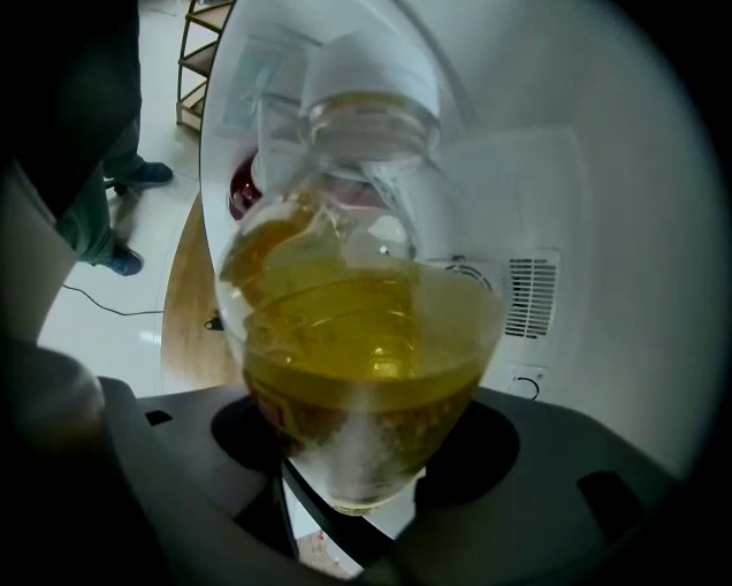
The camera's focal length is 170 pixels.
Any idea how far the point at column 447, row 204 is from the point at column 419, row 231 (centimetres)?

around 5.0 centimetres

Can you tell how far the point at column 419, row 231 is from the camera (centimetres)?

around 21.3 centimetres

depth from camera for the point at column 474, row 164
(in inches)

around 5.4 inches

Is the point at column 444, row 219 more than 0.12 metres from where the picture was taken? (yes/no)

yes

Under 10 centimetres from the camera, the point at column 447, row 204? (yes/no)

no

